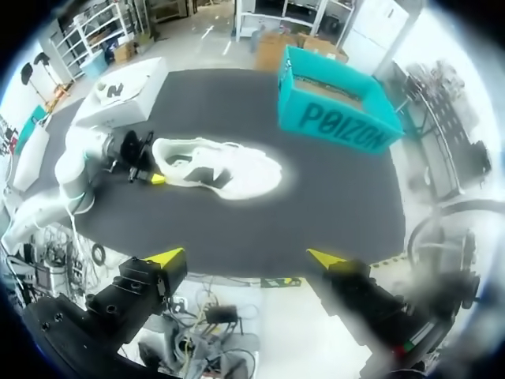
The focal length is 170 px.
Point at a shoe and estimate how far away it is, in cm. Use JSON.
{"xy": [239, 173], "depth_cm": 34.1}
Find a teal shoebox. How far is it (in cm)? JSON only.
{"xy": [330, 102], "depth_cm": 32.3}
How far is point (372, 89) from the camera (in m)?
0.446
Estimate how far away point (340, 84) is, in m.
0.499
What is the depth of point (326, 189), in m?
0.417
